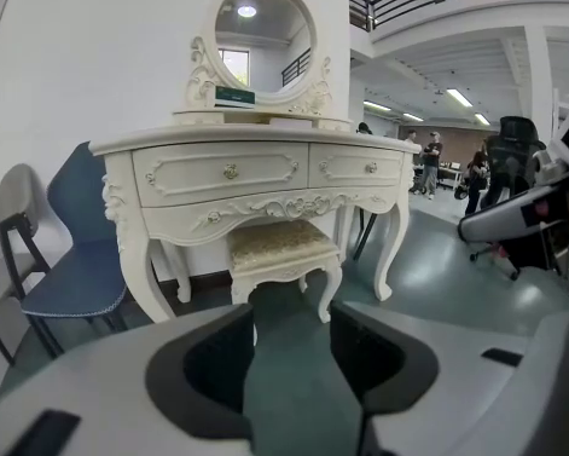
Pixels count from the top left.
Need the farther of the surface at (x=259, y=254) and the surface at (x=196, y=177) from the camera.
surface at (x=259, y=254)

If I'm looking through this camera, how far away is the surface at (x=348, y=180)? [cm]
48.8

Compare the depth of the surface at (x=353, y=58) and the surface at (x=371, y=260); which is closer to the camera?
surface at (x=371, y=260)

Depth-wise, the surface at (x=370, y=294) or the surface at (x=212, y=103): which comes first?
surface at (x=212, y=103)

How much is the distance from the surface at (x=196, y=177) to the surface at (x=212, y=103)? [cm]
34.1

